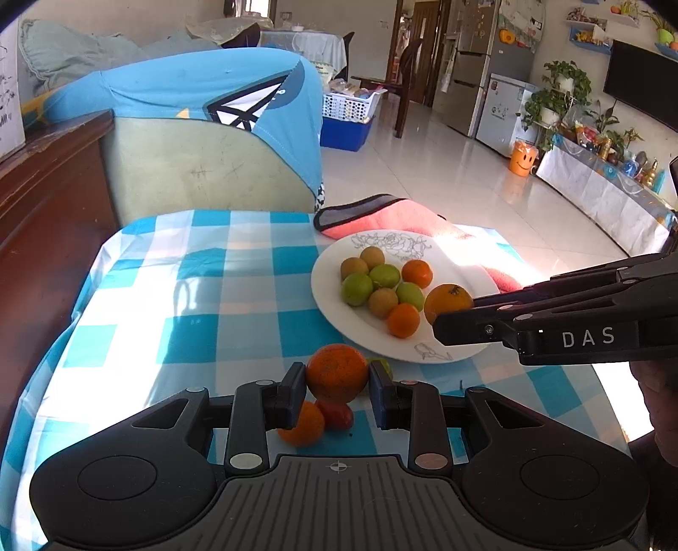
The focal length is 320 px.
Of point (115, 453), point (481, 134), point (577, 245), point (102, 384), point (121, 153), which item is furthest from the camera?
point (481, 134)

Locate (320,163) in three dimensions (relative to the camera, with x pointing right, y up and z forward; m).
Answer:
(-0.029, 0.187, 0.432)

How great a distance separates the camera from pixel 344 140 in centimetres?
169.8

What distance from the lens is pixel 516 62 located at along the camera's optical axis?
2.054 meters

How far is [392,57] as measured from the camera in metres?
3.523

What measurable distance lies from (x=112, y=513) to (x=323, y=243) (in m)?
0.379

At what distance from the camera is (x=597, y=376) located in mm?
271

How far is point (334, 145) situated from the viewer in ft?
5.667

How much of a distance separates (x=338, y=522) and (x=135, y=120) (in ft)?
1.536

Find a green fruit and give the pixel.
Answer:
[385, 367]

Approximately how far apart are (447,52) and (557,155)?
2.137 meters

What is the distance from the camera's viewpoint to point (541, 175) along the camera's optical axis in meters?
2.013

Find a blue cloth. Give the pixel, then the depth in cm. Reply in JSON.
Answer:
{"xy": [204, 98], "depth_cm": 31.8}

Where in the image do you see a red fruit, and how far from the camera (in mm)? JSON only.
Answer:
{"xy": [338, 416], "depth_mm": 207}

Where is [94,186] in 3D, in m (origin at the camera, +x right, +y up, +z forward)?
(-0.320, 0.139, 0.303)

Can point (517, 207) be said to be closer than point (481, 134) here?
Yes

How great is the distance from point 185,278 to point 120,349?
0.111 metres

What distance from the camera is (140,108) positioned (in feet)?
0.992

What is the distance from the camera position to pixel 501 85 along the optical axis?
2.099 m

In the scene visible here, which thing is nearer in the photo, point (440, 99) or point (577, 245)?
point (577, 245)
